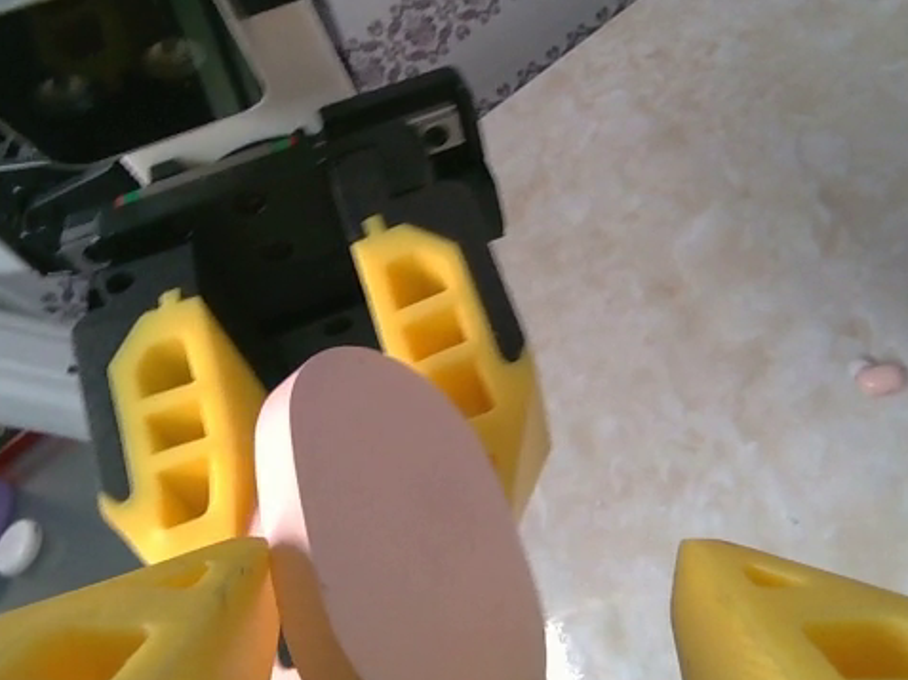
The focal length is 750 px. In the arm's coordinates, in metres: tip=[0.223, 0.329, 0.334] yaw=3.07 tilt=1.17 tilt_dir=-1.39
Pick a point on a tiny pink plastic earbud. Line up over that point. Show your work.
Tiny pink plastic earbud: pixel (880, 376)
Spot straight below the gripper: (528, 601)
Gap right in the picture: about 0.060 m
Gap up in the picture: about 0.171 m
Picture right, in the arm's axes = (cos(yaw), sin(yaw)) = (cos(3.07), sin(3.07)) = (-0.997, 0.072)
Picture up, in the arm's axes = (-sin(yaw), cos(yaw)) = (-0.072, -0.997)
Move = gap right * picture right + gap up * picture up = 0.060 * (-0.997, 0.072) + 0.171 * (-0.072, -0.997) = (-0.072, -0.166) m
New position = tip + move = (0.223, 0.329) + (-0.072, -0.166) = (0.151, 0.163) m
Length of the move = sqrt((-0.072)^2 + (-0.166)^2) = 0.181 m
Lined up to begin with (within 0.02 m)? 0.181 >= 0.02, so no
